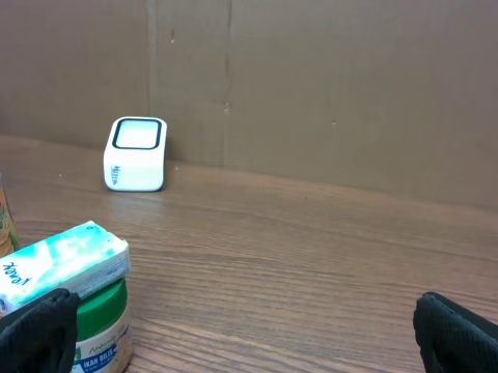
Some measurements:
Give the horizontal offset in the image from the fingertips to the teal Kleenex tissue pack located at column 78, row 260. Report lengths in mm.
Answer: Left: 114 mm.
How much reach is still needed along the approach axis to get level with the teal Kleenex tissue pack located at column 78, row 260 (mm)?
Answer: 104 mm.
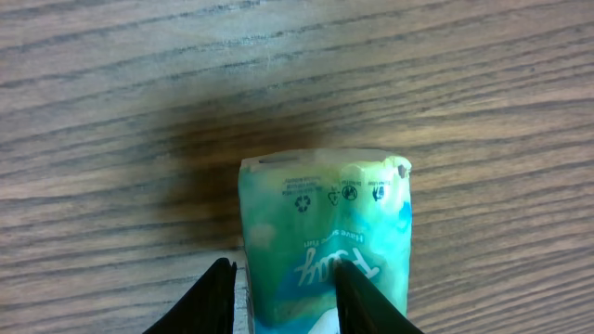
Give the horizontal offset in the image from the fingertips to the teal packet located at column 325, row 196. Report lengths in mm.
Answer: Right: 9 mm.
